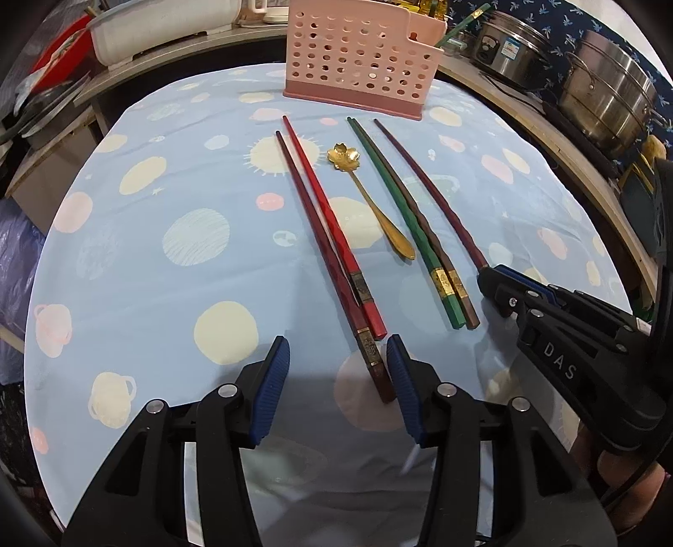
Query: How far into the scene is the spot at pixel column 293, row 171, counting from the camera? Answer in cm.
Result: Close to 19.1 cm.
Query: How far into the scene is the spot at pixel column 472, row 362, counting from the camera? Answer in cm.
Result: Close to 13.1 cm.
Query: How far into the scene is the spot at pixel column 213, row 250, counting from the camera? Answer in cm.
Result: Close to 14.8 cm.
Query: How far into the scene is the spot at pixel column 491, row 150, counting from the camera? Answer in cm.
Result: Close to 27.3 cm.
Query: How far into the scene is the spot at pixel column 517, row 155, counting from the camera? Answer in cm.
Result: Close to 29.0 cm.
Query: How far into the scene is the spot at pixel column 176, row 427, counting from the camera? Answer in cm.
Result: Close to 6.1 cm.
